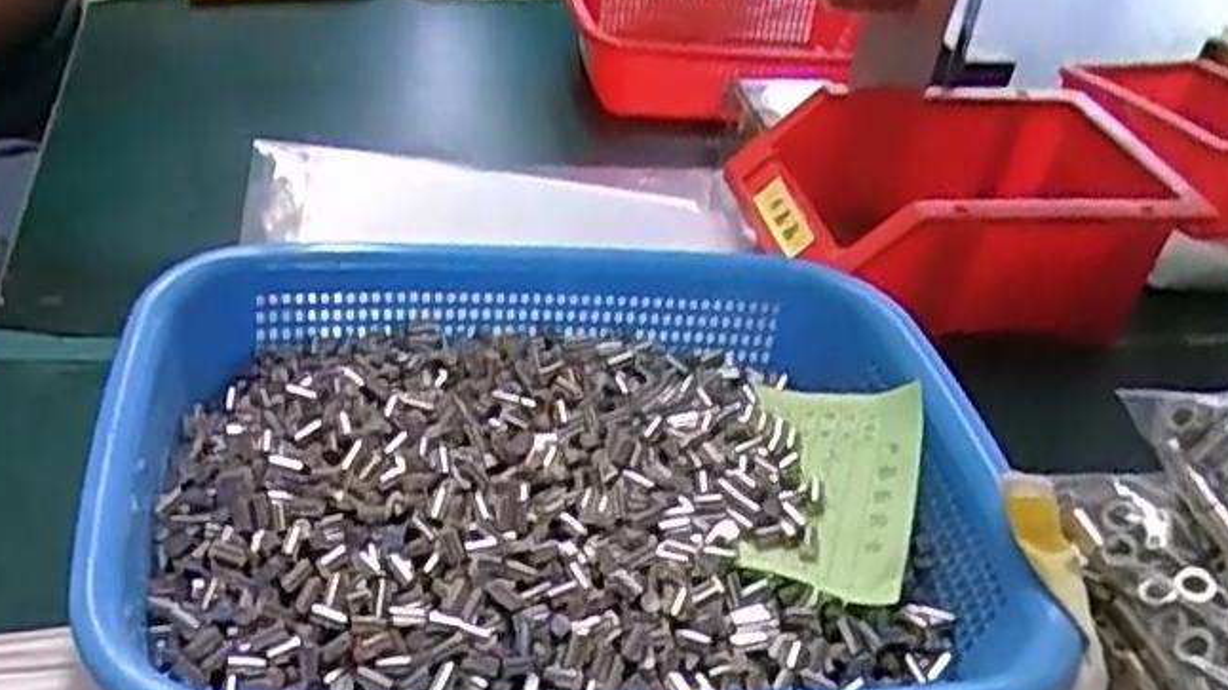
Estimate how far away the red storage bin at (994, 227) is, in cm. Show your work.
Edges: (732, 196), (1210, 208)
Physical size ≈ 22.9 cm
Size in pixels = √((1210 - 732)² + (208 - 196)²) = 478 px
Focal length ≈ 1160 px
Distance = focal length × physical size / size in pixels = 1160 × 22.9 / 478 = 55.6 cm
